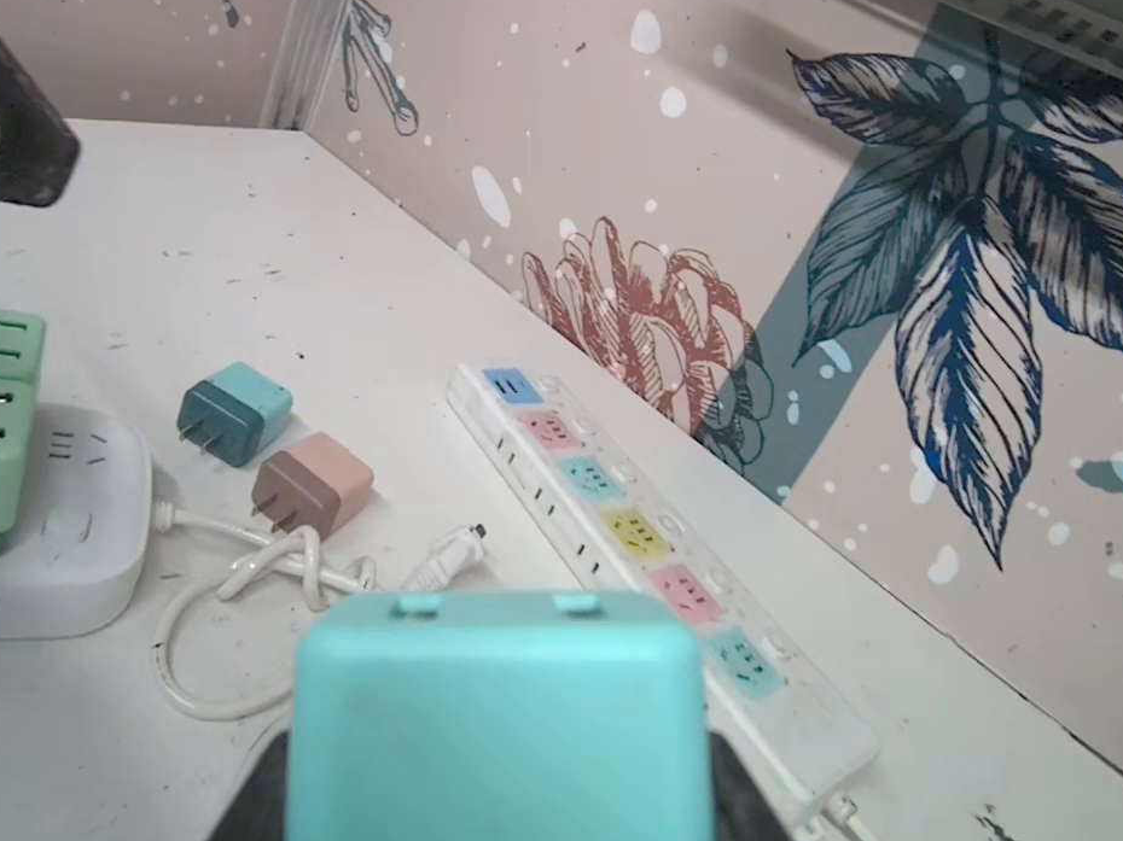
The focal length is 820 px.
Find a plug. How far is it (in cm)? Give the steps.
Location: (233, 408)
Opposite edges: (191, 388), (276, 435)
Size in pixels = sqrt((276 - 191)^2 + (435 - 388)^2) = 97 px
Physical size ≈ 4.8 cm
Distance from the camera = focal length * physical size / size in pixels = 820 * 4.8 / 97 = 40.6 cm
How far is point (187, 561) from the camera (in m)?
0.36
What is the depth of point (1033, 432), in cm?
56.3
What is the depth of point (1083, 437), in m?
0.55
